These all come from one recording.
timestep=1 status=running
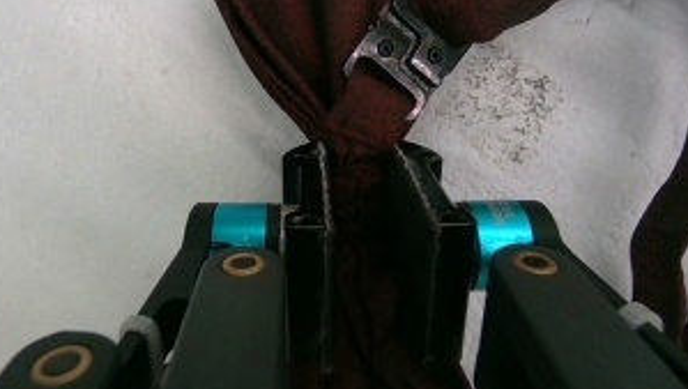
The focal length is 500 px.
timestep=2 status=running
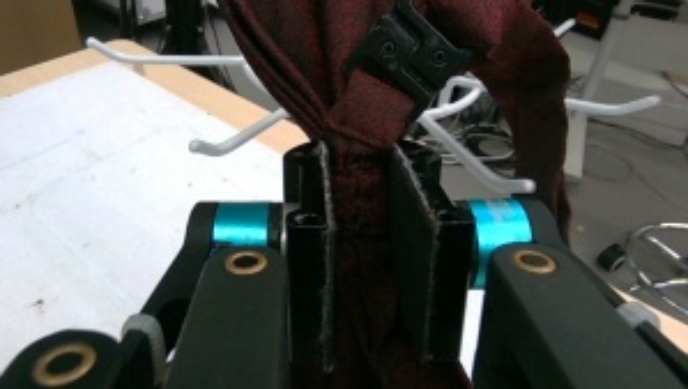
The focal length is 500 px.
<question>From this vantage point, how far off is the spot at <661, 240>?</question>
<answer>Roughly 53.6in</answer>
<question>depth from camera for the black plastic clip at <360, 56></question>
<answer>Roughly 4.3in</answer>
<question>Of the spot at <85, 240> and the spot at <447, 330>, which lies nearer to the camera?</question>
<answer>The spot at <447, 330></answer>
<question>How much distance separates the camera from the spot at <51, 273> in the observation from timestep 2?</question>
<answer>Roughly 14.1in</answer>
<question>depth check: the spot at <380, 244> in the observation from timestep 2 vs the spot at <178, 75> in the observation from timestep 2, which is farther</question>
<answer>The spot at <178, 75> in the observation from timestep 2</answer>
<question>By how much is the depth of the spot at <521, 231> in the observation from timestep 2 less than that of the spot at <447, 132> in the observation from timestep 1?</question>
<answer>1.5in</answer>
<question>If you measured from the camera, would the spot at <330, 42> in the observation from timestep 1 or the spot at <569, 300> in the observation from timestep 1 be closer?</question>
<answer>The spot at <569, 300> in the observation from timestep 1</answer>
